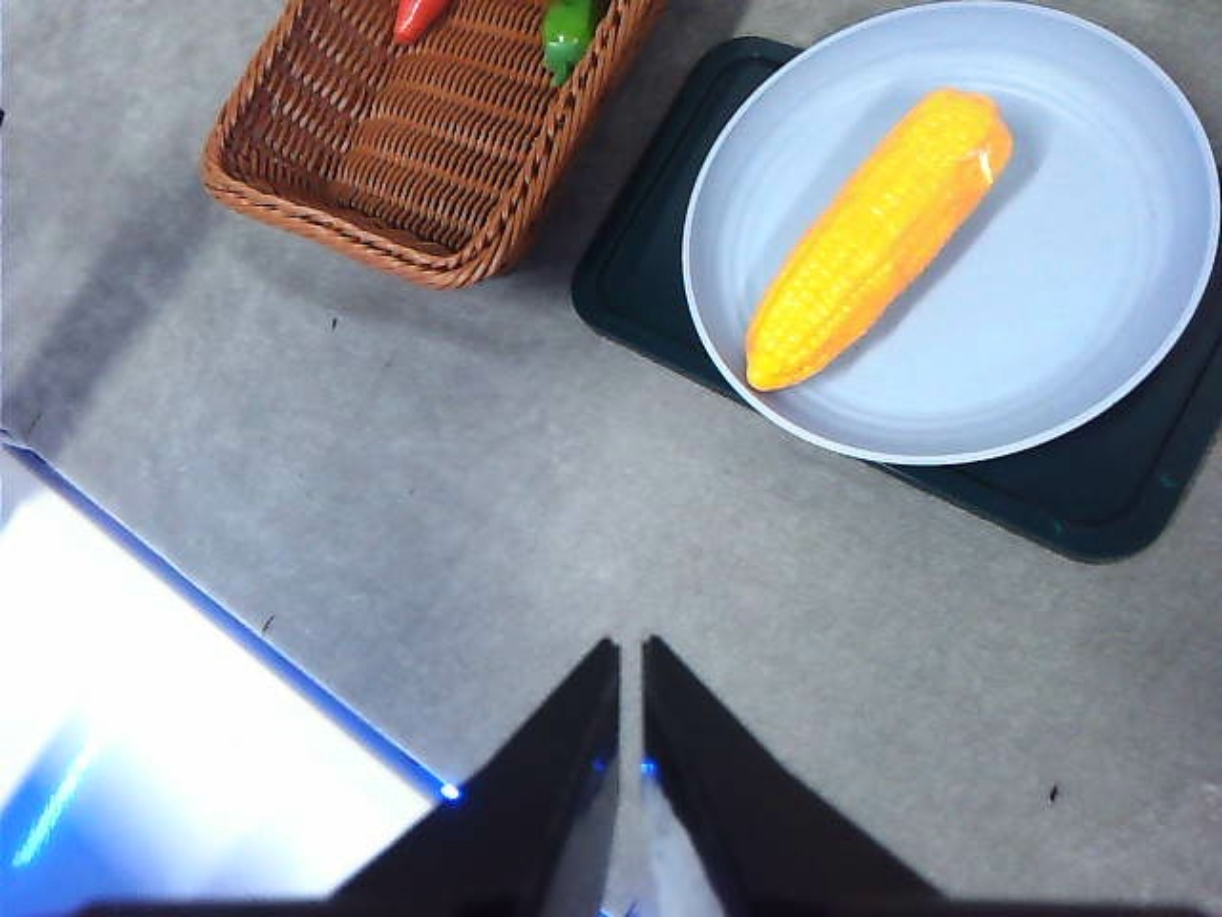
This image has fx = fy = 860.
Q1. Need the corn at (x=873, y=237)'s length.
A1. approx. 138 mm

Q2. Width of the corn at (x=873, y=237) greater than 20 mm? (Y/N)
A2. Y

Q3. How far away from the viewer does the light-blue plate at (x=1129, y=325) sit?
A3. approx. 322 mm

